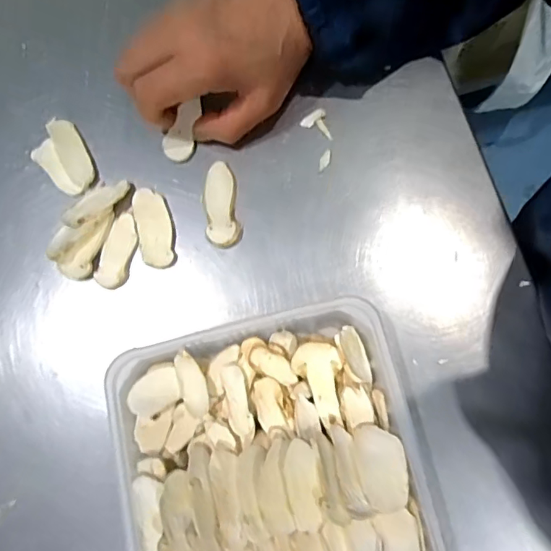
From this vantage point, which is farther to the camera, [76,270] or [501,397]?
[76,270]

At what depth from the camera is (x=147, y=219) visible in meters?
0.32

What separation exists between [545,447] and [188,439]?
207 mm

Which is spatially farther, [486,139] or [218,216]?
[486,139]

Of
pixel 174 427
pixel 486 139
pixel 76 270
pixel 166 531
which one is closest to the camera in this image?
pixel 166 531

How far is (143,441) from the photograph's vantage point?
0.934ft

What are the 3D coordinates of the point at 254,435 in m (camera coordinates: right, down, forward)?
(-0.012, 0.089, 0.279)

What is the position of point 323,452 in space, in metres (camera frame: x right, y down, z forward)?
(0.026, 0.095, 0.265)

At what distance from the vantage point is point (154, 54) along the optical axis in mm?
290

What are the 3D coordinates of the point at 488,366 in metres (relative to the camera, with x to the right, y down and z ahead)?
(0.127, 0.054, 0.291)

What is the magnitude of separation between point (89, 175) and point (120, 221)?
0.04 m

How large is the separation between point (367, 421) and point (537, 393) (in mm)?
106

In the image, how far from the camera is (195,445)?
281 mm

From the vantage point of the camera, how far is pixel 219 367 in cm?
28.8

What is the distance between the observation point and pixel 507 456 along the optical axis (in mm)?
285

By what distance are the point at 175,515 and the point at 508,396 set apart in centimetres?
19.8

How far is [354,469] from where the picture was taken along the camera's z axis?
26.5cm

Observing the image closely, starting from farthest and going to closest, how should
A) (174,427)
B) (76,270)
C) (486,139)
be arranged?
(486,139), (76,270), (174,427)

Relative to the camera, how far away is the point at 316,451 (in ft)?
0.87

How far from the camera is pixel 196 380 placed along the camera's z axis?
286mm

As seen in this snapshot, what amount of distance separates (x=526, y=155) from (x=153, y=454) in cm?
106.2

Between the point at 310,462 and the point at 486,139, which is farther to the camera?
the point at 486,139
